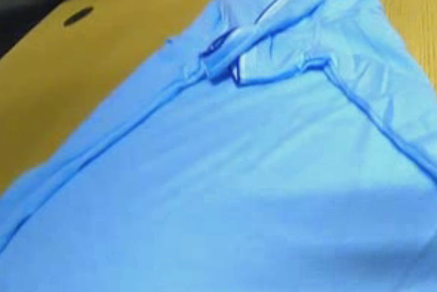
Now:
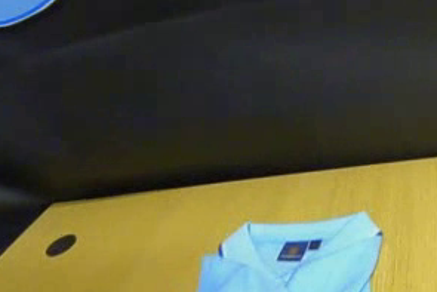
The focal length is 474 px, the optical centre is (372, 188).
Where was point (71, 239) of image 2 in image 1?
[87, 11]
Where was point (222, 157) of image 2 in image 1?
out of view
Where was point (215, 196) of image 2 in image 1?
out of view
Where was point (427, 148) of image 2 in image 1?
out of view
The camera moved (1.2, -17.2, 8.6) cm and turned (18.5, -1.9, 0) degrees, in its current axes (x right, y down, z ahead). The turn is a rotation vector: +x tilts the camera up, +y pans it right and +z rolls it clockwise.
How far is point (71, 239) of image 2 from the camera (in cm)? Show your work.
Match in image 1: (87, 11)
Lens distortion: too large to triangulate
Depth by eye ≈ 57.3 cm
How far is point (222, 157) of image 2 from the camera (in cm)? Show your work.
Match in image 1: out of view, so can't triangulate
Depth by eye ≈ 61.6 cm
